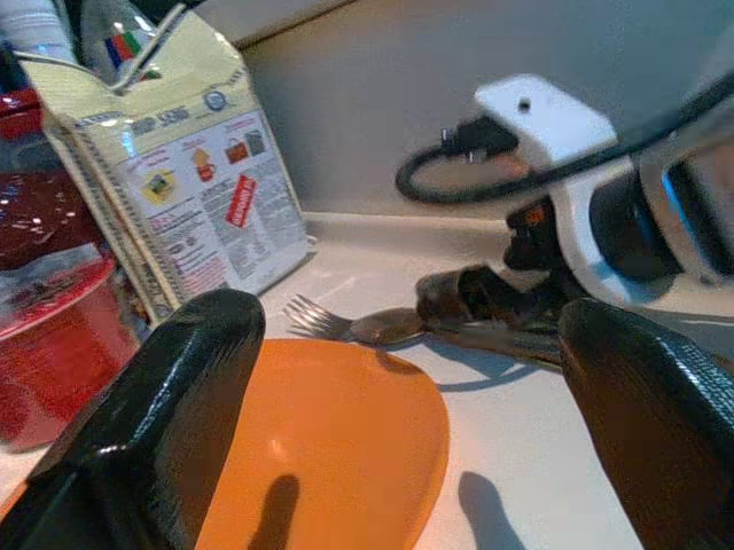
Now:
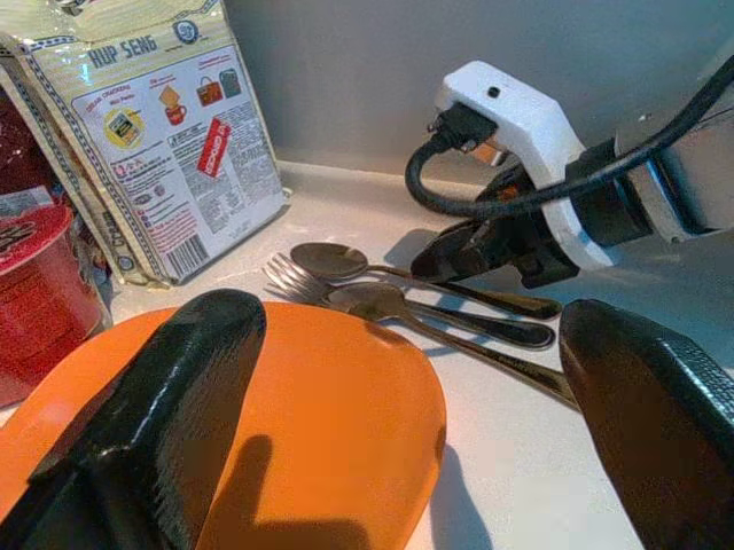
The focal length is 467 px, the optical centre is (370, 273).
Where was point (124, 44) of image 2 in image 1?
[161, 115]
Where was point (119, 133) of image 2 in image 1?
[156, 191]
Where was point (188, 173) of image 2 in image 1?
[217, 224]
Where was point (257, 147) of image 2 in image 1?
[282, 198]
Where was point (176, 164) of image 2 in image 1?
[206, 216]
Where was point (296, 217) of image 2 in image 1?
[320, 263]
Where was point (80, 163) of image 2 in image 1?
[123, 220]
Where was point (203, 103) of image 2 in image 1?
[231, 161]
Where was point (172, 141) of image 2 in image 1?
[203, 196]
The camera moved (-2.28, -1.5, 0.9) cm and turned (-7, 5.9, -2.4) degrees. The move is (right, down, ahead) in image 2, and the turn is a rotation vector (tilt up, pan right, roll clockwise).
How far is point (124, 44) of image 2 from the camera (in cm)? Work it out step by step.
Match in image 1: (161, 115)
Lens distortion: small
With the camera's turn undone = (161, 115) rotated by (7, -5.9, 2.4) degrees = (96, 26)
Parallax in x = 96 − 124 = -28 px
Pixels from centre = 96 − 370 = -274 px
Depth = (focal length × move right − pixels from centre × move ahead) / parallax = (467 × (-2.28) − (-274) × 0.9) / (-28) = (-1064.76 − (-246.6)) / (-28) = -818.16 / (-28) = 29.2 cm
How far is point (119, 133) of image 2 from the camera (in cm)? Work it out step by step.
Match in image 1: (156, 191)
Lens distortion: small
With the camera's turn undone = (156, 191) rotated by (7, -5.9, 2.4) degrees = (92, 113)
Parallax in x = 92 − 119 = -27 px
Pixels from centre = 92 − 370 = -278 px
Depth = (focal length × move right − pixels from centre × move ahead) / parallax = (467 × (-2.28) − (-278) × 0.9) / (-27) = (-1064.76 − (-250.2)) / (-27) = -814.56 / (-27) = 30.2 cm
